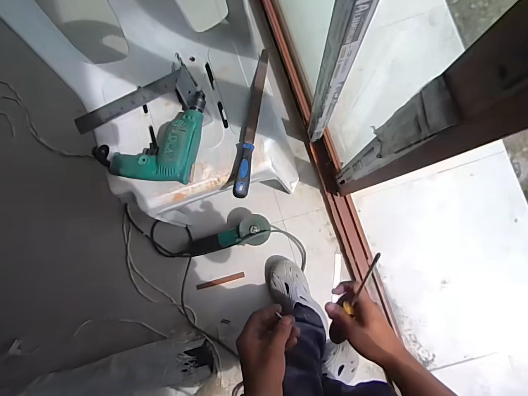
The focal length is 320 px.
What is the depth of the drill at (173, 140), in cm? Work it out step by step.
Opposite edges: (92, 154), (204, 95)
Actual span ≈ 24.8 cm
Span in the image = √((204 - 92)² + (154 - 95)²) = 127 px
Depth = focal length × actual span / span in the image = 320 × 24.8 / 127 = 62.5 cm
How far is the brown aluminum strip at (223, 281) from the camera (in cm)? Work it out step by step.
Opposite edges: (196, 288), (244, 274)
Actual span ≈ 17.2 cm
Span in the image = √((244 - 196)² + (288 - 274)²) = 50 px
Depth = focal length × actual span / span in the image = 320 × 17.2 / 50 = 110.1 cm
